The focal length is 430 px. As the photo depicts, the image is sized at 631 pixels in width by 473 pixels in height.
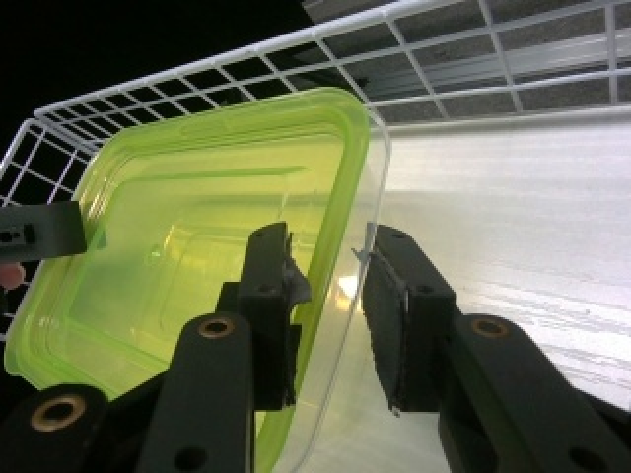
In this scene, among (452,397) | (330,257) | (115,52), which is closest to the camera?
(452,397)

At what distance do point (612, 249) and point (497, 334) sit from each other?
7.0 cm

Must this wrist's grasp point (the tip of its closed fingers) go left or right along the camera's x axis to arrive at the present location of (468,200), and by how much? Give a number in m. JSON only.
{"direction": "right", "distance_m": 0.047}

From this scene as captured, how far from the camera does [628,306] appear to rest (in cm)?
11.0

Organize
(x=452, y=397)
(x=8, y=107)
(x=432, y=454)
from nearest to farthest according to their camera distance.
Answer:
1. (x=452, y=397)
2. (x=432, y=454)
3. (x=8, y=107)

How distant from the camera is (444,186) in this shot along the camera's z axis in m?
0.15

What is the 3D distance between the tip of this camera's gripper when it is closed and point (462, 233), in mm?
52

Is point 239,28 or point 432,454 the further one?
point 239,28

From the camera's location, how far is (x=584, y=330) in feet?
0.37

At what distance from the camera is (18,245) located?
0.18 meters

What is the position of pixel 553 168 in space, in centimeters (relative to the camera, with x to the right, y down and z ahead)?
(7.1, -2.0, 13.2)

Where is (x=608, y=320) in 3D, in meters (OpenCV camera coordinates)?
(0.073, 0.021, 0.111)

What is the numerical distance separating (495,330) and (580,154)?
8.6 cm

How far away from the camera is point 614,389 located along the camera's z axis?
0.11 meters

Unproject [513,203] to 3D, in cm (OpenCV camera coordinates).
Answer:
(6.0, -1.0, 13.4)

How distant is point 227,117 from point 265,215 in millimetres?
43

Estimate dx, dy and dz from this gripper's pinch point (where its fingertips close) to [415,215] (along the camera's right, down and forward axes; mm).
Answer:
(32, -14, 38)

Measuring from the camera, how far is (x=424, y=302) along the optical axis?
0.07 m

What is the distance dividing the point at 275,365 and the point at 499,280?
8.2cm

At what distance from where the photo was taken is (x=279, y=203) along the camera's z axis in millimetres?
145

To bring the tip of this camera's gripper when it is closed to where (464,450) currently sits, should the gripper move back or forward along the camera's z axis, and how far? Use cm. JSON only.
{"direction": "back", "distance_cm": 4.7}

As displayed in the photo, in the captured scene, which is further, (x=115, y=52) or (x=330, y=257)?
(x=115, y=52)

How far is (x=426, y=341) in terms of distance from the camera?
7.4cm

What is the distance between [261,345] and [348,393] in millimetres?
74

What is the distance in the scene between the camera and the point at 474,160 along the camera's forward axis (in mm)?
146

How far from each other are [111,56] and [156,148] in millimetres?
1160

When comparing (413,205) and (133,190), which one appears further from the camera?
(133,190)
